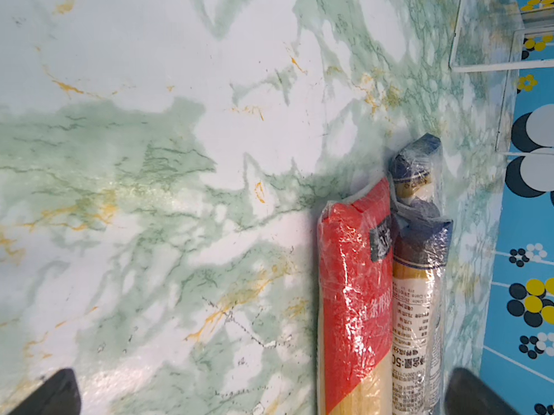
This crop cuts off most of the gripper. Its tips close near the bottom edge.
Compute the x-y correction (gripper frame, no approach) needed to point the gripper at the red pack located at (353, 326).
6.0 cm right, 9.8 cm down
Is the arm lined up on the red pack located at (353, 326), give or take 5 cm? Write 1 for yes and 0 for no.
0
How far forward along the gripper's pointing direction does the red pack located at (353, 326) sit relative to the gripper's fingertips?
10.7 cm
